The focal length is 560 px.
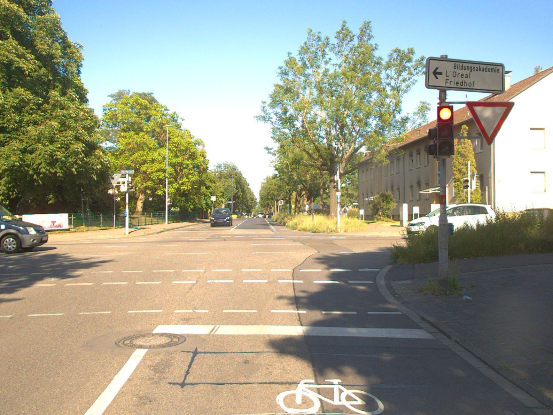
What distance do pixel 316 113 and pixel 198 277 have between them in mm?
29455

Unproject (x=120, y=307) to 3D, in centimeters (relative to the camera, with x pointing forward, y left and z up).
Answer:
(843, 233, -143)

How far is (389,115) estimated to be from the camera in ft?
116

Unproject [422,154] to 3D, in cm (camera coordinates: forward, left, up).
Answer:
(5022, -1304, 454)

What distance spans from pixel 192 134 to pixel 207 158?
7.95 metres

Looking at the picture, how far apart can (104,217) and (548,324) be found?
3821 centimetres

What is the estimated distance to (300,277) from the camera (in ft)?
39.0

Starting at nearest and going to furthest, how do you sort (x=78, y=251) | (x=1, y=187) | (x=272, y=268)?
1. (x=272, y=268)
2. (x=78, y=251)
3. (x=1, y=187)

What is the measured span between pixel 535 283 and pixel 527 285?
0.58 ft

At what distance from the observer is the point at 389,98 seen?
34399 millimetres

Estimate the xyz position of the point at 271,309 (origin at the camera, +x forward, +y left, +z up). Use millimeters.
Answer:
(8219, 76, -1419)

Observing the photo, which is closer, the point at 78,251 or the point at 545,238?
the point at 545,238

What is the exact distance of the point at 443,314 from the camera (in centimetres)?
794

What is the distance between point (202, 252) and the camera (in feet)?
61.7

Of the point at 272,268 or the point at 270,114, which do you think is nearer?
the point at 272,268

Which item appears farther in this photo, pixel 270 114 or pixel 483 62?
pixel 270 114

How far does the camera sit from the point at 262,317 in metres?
7.65

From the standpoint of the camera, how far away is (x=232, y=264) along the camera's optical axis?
1450 centimetres

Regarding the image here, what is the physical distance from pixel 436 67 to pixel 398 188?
4879cm

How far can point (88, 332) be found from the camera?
6881mm

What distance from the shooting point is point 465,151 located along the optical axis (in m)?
33.4

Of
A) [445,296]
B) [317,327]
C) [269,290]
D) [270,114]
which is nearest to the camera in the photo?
[317,327]

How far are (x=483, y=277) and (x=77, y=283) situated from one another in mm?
7909
